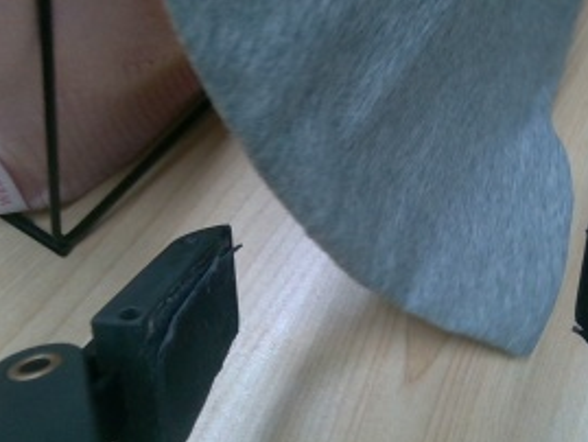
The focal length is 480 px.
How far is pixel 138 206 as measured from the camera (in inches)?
8.12

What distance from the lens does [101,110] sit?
0.189 metres

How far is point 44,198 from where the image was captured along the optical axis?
19.5 cm

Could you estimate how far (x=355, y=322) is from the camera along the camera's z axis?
0.181 metres

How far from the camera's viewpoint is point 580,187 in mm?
211

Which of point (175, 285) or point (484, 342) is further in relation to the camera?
point (484, 342)

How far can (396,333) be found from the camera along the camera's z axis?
0.587 feet

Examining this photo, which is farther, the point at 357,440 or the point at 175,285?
the point at 357,440

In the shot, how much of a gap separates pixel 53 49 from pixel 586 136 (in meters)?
0.232

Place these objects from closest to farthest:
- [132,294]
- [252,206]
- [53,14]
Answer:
[132,294] → [53,14] → [252,206]

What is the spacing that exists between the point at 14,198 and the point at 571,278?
22.3cm

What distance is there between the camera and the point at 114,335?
67 millimetres

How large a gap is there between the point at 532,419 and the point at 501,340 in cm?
3.0

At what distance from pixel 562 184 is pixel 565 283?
4.8cm

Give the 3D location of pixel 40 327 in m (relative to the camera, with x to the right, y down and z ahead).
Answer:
(-0.090, 0.038, 0.182)

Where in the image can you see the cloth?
(407, 128)

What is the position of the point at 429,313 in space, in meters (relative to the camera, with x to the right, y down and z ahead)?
(0.050, 0.035, 0.171)

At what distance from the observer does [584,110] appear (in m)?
0.234
